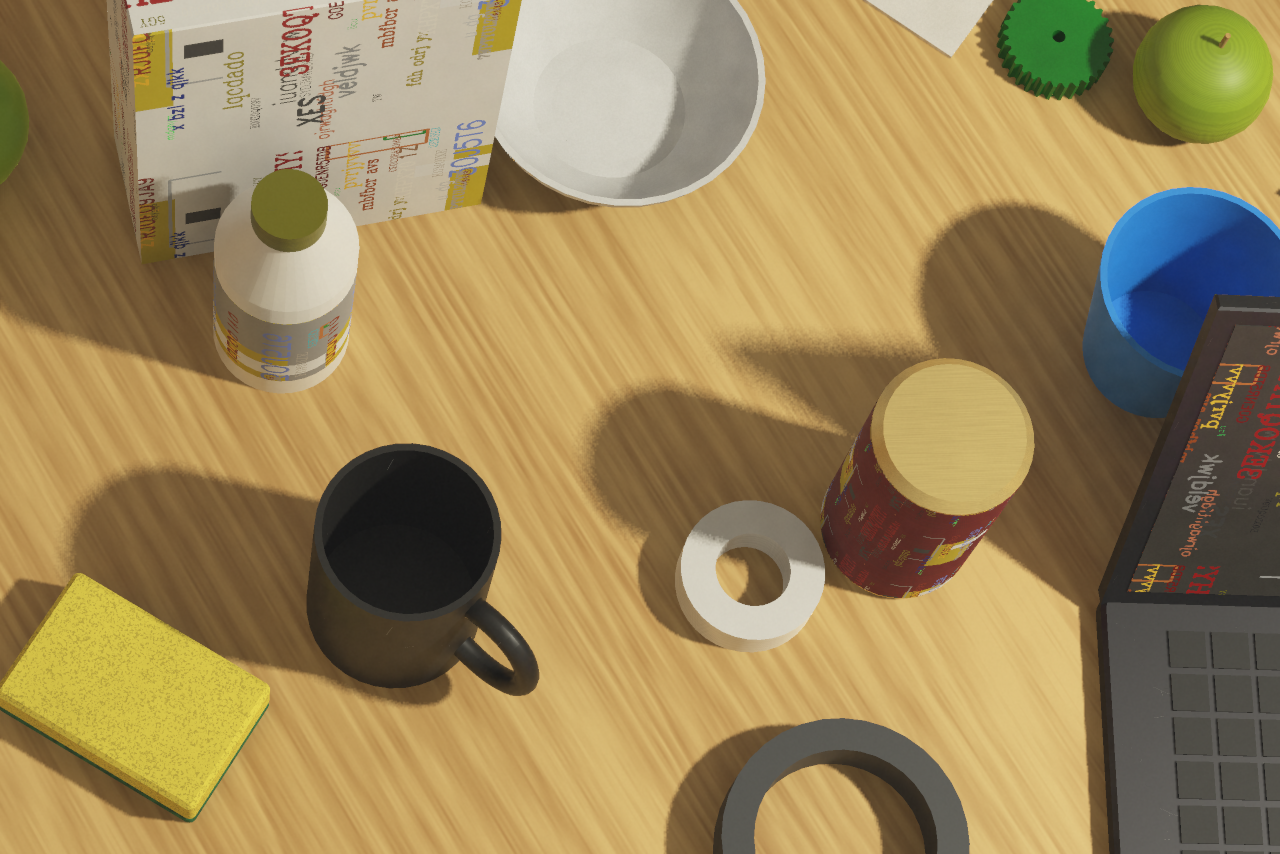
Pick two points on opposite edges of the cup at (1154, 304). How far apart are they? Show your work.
Physical size ≈ 10.3 cm
Edge pixels: (1089, 374), (1249, 204)
Size in pixels = √((1249 - 1089)² + (374 - 204)²) = 233 px
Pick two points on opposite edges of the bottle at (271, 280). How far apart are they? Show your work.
Physical size ≈ 5.7 cm
Edge pixels: (213, 279), (355, 282)
Size in pixels = √((355 - 213)² + (282 - 279)²) = 142 px
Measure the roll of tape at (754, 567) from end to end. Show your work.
Physical size ≈ 6.4 cm
Edge pixels: (711, 640), (788, 511)
Size in pixels = √((788 - 711)² + (640 - 511)²) = 150 px
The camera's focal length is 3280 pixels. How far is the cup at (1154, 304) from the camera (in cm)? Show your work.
Depth = focal length · physical size / size in pixels = 3280 · 10.3 / 233 = 145.0 cm
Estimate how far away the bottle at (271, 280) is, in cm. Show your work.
Depth = focal length · physical size / size in pixels = 3280 · 5.7 / 142 = 131.7 cm
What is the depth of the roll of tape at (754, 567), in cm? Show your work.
Depth = focal length · physical size / size in pixels = 3280 · 6.4 / 150 = 139.9 cm
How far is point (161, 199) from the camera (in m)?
1.348
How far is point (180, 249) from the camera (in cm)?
140.2
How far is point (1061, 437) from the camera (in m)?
1.434
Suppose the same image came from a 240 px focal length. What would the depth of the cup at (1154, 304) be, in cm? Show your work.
Depth = focal length · physical size / size in pixels = 240 · 10.3 / 233 = 10.6 cm
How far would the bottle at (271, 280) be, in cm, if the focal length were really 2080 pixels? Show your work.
Depth = focal length · physical size / size in pixels = 2080 · 5.7 / 142 = 83.5 cm
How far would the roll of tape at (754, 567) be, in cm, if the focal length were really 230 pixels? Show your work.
Depth = focal length · physical size / size in pixels = 230 · 6.4 / 150 = 9.8 cm
